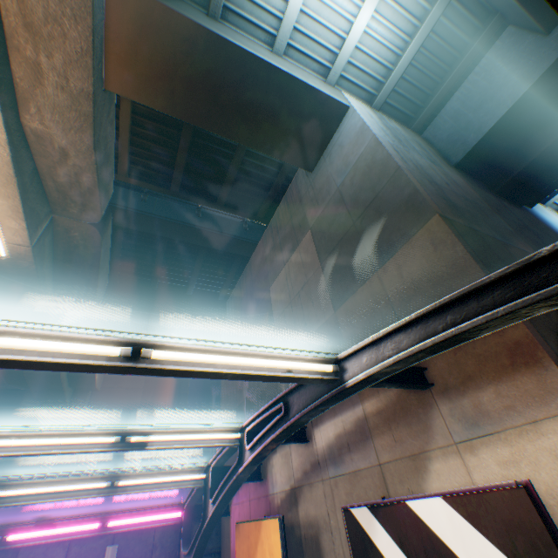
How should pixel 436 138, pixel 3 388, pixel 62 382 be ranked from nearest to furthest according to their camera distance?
pixel 436 138 → pixel 62 382 → pixel 3 388

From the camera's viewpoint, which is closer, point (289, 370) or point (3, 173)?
point (289, 370)

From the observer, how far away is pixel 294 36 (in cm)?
764

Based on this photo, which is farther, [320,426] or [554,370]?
[320,426]

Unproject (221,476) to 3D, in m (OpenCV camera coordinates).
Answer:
(-1.55, 5.28, 7.46)

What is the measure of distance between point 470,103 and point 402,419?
9420mm

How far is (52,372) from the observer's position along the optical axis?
14.2 metres

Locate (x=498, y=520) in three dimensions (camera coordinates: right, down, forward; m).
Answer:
(1.89, 2.09, 2.41)

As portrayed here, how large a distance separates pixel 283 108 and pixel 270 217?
525 cm

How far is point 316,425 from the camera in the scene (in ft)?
20.7

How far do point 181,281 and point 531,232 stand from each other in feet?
45.9

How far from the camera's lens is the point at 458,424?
12.0 ft

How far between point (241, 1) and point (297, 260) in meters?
6.80

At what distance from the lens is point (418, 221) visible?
4.87 metres

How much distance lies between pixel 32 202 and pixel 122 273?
6364mm

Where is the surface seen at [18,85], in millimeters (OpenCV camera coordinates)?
(-5433, -4031, 5824)

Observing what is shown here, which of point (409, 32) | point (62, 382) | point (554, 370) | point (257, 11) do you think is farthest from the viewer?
point (62, 382)

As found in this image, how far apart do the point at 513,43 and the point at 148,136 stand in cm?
1102

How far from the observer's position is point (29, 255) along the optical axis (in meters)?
8.43

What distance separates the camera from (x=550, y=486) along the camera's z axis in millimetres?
2775

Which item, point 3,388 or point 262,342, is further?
point 3,388

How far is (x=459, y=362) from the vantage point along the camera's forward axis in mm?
3781

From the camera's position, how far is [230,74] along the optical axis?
6.80 m
